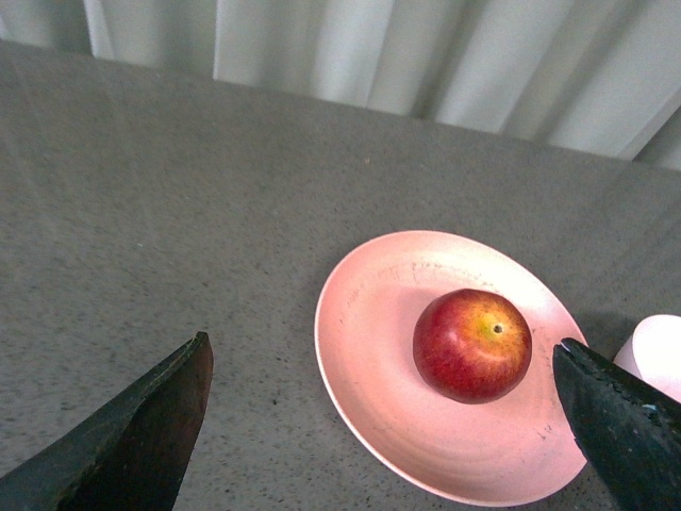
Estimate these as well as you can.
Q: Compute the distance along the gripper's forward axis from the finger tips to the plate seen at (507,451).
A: 113 millimetres more.
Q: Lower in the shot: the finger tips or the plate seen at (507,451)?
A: The plate seen at (507,451) is lower in the shot.
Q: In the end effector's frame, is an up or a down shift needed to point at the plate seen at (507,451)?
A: Go down.
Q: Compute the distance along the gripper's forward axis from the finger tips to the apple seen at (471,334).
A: 138 millimetres more.
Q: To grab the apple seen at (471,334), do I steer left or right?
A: Confirmed: right.
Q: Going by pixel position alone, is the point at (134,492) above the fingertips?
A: No.
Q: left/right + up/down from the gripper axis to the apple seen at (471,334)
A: Move 77 millimetres right and 110 millimetres down.
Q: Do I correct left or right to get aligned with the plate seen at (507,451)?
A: Right, judging by the image.
